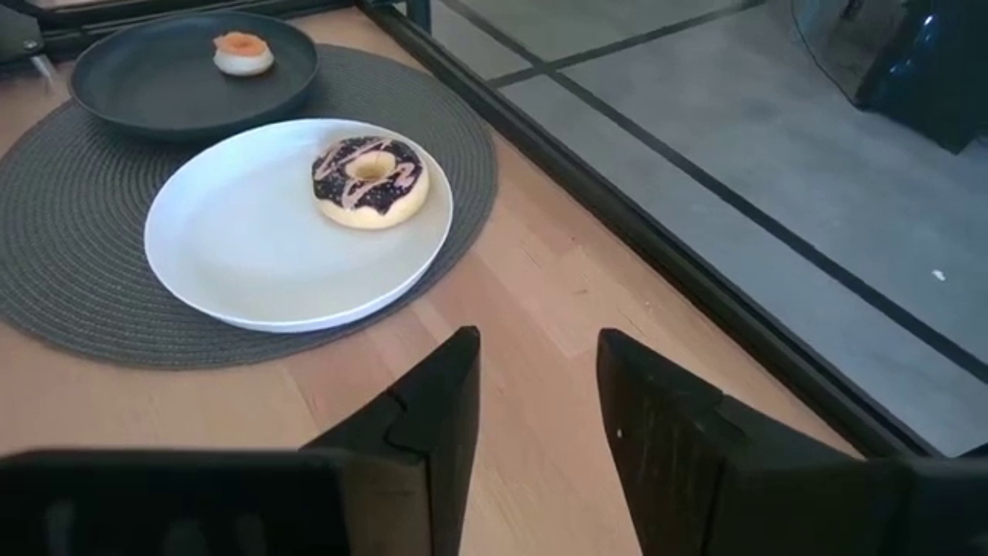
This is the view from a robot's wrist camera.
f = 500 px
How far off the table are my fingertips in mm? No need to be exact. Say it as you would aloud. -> One hundred sixty-six millimetres
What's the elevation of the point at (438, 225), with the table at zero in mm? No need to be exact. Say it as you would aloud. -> Twenty millimetres
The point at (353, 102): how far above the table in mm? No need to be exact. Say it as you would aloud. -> Zero millimetres
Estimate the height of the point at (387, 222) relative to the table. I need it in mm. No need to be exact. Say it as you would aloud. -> Seventeen millimetres
